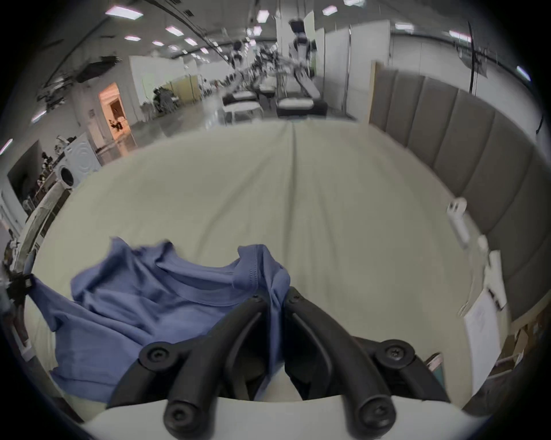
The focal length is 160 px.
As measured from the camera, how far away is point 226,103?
2.765m

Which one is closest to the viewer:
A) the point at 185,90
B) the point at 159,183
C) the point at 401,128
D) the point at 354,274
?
the point at 354,274

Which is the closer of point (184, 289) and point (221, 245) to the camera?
point (184, 289)

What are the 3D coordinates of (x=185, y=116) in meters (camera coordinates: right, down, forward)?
(-2.565, -2.969, 3.568)

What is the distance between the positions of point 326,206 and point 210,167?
317 mm

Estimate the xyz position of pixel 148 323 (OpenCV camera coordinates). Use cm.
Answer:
(-15.1, 12.3, 12.9)

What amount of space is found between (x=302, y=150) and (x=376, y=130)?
1.765ft

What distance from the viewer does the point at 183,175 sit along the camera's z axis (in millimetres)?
393

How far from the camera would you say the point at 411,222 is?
26.4 centimetres

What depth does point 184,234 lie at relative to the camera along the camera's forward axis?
0.863ft

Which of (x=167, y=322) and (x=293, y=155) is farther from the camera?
(x=293, y=155)

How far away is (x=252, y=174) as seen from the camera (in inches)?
14.72

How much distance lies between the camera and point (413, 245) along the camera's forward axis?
9.05 inches

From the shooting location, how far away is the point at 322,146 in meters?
0.478

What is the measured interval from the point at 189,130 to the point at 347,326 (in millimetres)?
3307

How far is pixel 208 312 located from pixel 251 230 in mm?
147

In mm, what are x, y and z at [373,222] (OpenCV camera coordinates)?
(182, 3, 269)

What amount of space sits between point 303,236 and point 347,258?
0.253ft

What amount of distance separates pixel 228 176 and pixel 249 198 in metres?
0.107

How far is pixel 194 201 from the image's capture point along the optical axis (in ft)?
1.051

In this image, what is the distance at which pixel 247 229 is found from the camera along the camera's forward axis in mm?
268

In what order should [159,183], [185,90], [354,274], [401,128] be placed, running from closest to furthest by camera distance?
[354,274] < [159,183] < [401,128] < [185,90]
